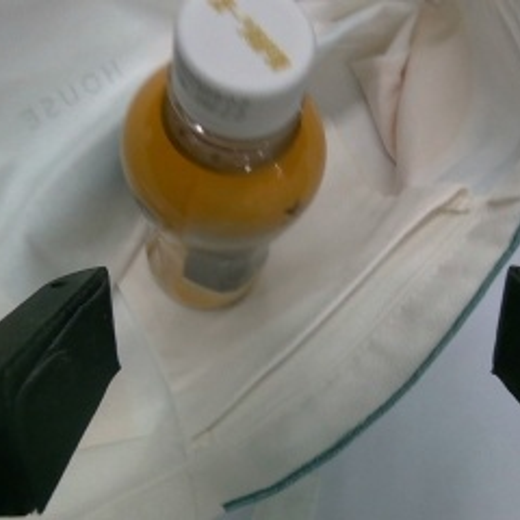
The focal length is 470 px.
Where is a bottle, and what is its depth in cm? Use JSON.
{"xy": [224, 133], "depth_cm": 10.6}
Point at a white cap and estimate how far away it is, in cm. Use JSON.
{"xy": [241, 37], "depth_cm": 9.5}
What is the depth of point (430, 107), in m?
0.250
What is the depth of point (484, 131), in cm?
23.1
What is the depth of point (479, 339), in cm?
26.6
